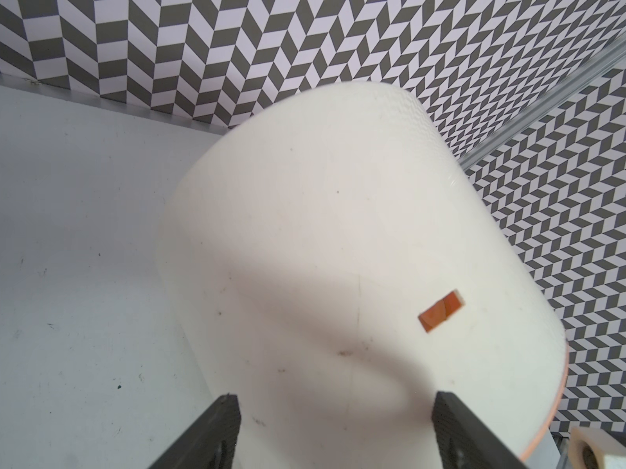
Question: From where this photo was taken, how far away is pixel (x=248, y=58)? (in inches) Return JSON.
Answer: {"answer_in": 13.2}

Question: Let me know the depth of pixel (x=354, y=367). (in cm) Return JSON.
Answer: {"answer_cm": 9.8}

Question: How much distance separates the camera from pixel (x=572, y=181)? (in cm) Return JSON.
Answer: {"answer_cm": 58.7}

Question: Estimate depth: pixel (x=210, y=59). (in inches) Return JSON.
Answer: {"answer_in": 12.7}

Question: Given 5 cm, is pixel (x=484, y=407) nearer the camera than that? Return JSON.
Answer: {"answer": false}

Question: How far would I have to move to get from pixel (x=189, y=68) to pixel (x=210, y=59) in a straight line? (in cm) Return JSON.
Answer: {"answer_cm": 2.7}

